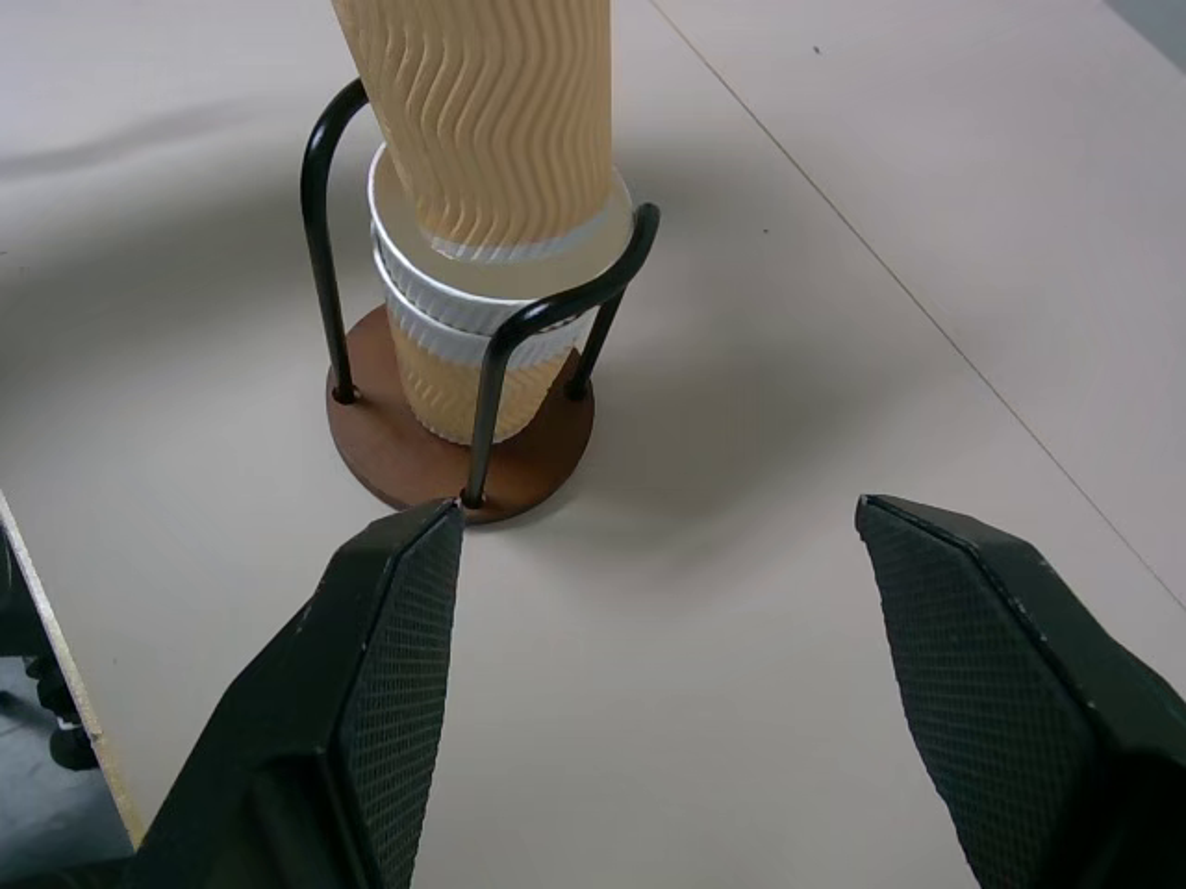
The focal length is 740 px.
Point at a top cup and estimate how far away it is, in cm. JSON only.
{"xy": [488, 93], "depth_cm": 13.9}
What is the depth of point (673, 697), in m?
0.266
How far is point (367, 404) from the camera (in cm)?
28.2
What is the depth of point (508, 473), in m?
0.284
